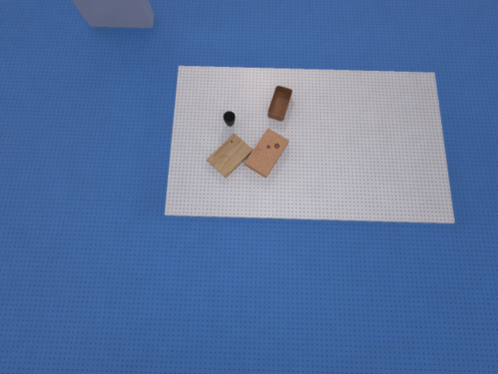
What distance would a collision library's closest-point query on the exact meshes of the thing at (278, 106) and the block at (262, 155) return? 62 mm
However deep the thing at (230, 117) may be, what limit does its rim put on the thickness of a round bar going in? 46 mm
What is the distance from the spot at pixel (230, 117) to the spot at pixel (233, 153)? 163 mm
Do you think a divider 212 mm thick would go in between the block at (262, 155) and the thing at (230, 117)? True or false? false
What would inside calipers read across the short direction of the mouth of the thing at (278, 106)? 69 mm
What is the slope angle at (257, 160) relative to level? 0 degrees
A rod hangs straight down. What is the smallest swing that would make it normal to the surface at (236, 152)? 0 degrees
